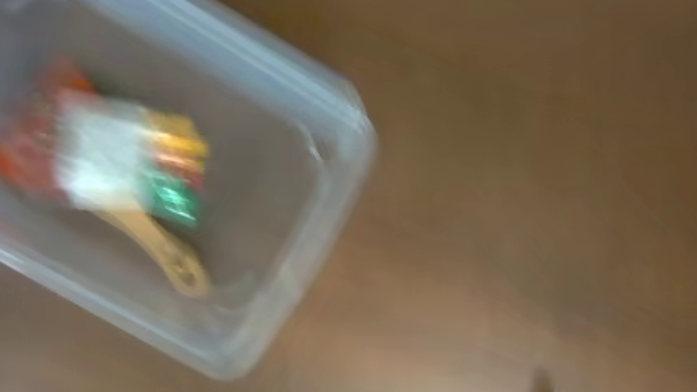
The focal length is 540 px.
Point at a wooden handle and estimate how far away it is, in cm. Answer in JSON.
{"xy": [173, 256], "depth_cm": 40.4}
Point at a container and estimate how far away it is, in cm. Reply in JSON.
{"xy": [152, 38], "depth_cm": 39.4}
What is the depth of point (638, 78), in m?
0.418
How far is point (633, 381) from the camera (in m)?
0.437
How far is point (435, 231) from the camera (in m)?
0.418
